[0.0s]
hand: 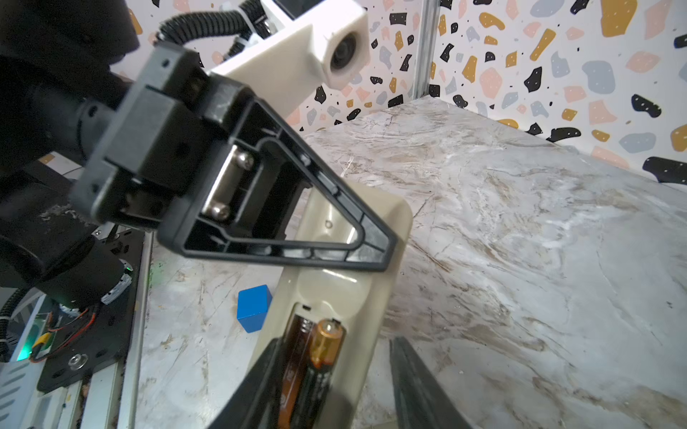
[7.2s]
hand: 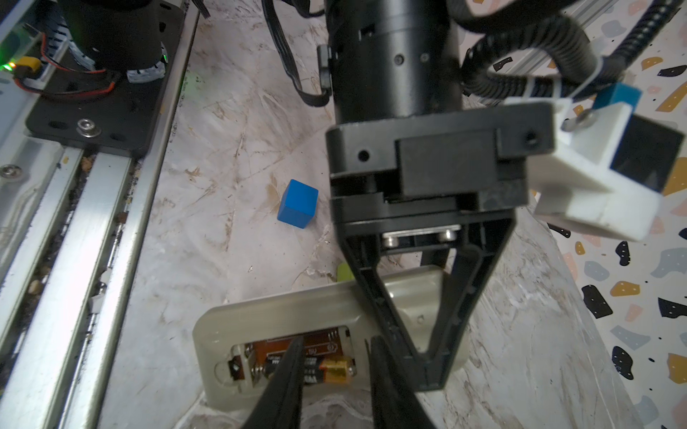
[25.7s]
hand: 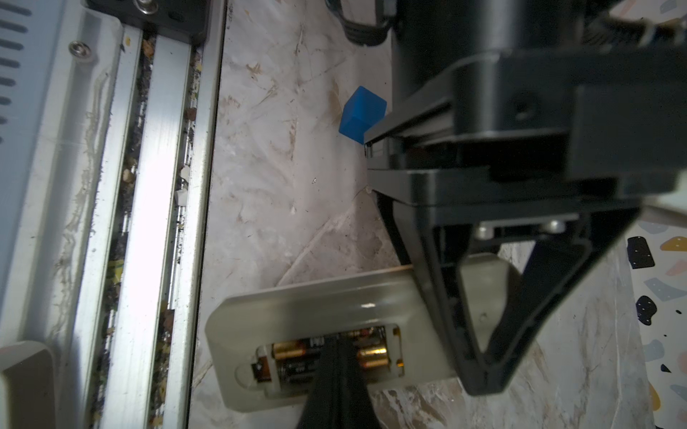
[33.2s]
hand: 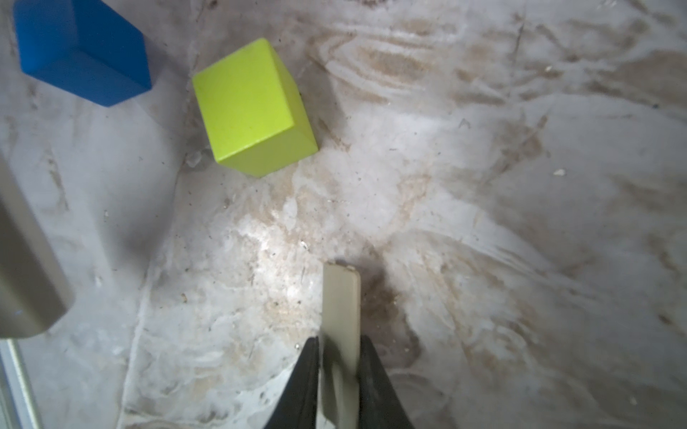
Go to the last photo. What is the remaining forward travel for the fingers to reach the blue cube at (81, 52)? The blue cube at (81, 52) is 1.9 in ahead.
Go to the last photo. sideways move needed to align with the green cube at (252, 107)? Something like 1.0 in left.
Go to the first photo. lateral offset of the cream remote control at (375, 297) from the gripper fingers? Roughly 0.7 in right for the cream remote control at (375, 297).
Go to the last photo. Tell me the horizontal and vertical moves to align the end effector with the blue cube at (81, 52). Shift it 3.8 in left and 3.8 in up.
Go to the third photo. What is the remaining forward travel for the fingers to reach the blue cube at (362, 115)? About 6.1 in.
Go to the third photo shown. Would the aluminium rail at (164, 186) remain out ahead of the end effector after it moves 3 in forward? yes
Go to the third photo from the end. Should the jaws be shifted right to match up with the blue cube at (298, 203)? no
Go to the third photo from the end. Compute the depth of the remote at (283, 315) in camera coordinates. Depth: 4.5 in.
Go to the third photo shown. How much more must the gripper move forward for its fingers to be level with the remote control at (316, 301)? I'd say 0.3 in.
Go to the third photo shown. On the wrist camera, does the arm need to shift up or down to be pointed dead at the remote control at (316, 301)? Nudge it up.
